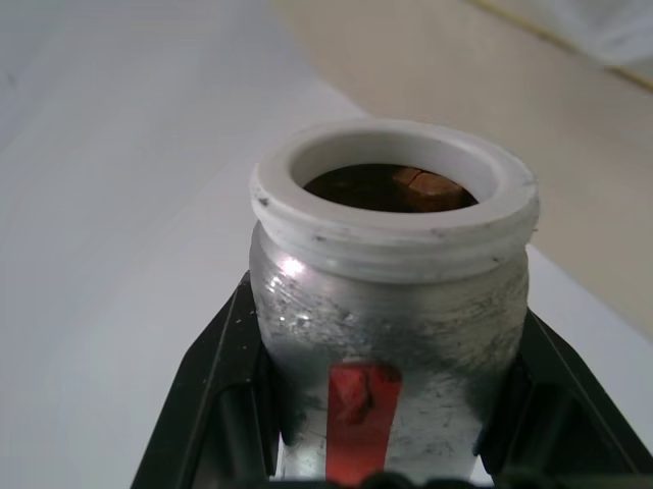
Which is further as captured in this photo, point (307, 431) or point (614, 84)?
point (614, 84)

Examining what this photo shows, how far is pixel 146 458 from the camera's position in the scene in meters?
0.054

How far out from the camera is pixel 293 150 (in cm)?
6.3

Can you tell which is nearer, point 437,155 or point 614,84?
point 437,155

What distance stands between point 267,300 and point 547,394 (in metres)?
0.045

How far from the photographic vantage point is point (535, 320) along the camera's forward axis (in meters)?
0.071

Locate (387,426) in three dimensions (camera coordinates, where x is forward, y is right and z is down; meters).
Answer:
(0.061, 0.009, 0.028)

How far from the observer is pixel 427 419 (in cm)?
6.1

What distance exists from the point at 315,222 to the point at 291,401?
32 millimetres

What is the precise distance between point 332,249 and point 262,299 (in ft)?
0.054

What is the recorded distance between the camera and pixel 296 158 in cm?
6.3

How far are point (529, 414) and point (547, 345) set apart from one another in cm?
1.2

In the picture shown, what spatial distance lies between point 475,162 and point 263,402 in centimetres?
5.1

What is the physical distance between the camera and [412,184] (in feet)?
0.228

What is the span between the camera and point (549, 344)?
0.067 m

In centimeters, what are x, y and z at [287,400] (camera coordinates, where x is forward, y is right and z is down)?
(6.6, -0.7, 2.6)

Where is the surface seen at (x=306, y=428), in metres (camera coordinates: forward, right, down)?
(0.067, -0.003, 0.030)

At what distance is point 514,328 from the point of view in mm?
61

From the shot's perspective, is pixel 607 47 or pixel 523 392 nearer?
pixel 523 392

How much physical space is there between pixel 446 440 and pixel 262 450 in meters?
0.030

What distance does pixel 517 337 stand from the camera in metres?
0.063
